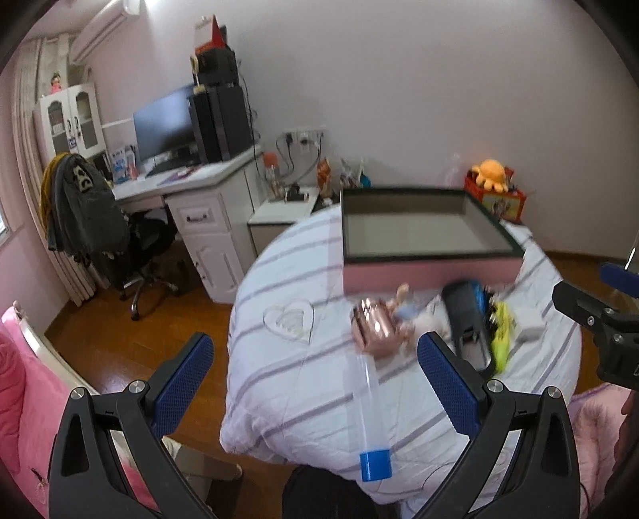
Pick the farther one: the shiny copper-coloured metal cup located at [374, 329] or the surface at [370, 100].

In this photo, of the shiny copper-coloured metal cup located at [374, 329] and the surface at [370, 100], the more distant one is the surface at [370, 100].

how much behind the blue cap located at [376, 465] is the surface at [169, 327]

Subtracting the depth of the blue cap located at [376, 465] from that of the surface at [169, 327] gives 106.7 centimetres.

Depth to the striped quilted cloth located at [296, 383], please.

Looking through the camera, the striped quilted cloth located at [296, 383] is about 22.8 centimetres away.

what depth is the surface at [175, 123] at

The estimated depth of the surface at [175, 123] from the camera is 106.6 centimetres.

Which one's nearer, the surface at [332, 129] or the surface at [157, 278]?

In the comparison between the surface at [332, 129] and the surface at [157, 278], the closer to the camera is the surface at [332, 129].

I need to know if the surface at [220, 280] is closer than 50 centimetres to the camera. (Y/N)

N

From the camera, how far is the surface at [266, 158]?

The range from the camera to the surface at [266, 158] is 113.6 centimetres.

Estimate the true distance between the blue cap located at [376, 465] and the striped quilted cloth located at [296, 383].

A straight line from the blue cap located at [376, 465] to the striped quilted cloth located at [296, 383] would be 11.7 centimetres long.

